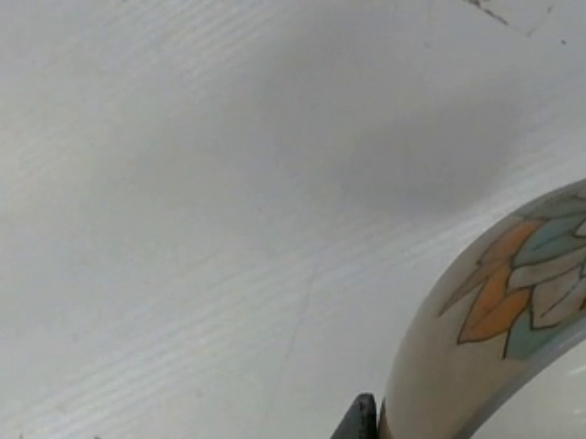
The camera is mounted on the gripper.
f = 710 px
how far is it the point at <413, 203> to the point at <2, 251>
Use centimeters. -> About 15.2 centimeters.
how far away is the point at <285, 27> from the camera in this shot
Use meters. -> About 0.251 meters.
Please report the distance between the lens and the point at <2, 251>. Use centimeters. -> About 27.8 centimeters.
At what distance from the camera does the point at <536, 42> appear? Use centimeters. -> About 24.9 centimeters.
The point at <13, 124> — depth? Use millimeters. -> About 263 millimeters.
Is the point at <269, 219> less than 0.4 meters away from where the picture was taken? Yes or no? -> Yes.
